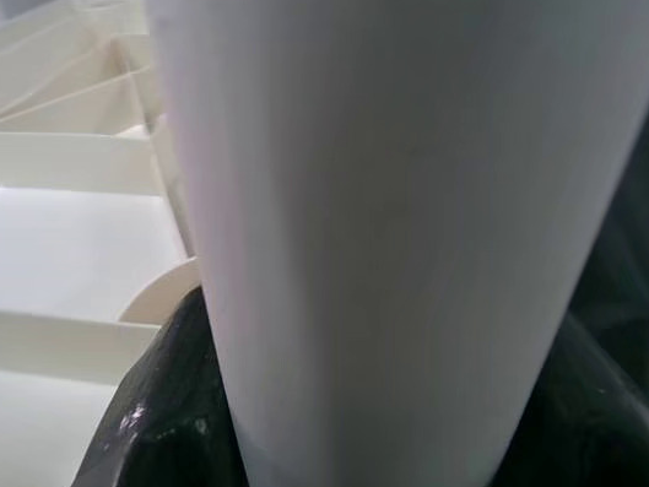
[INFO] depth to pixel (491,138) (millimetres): 46
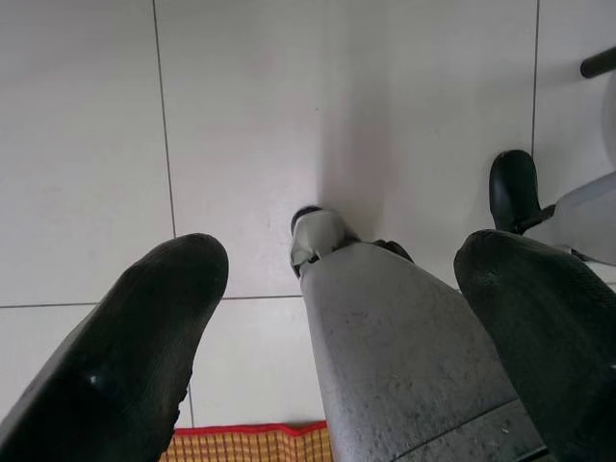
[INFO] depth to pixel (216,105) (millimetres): 593
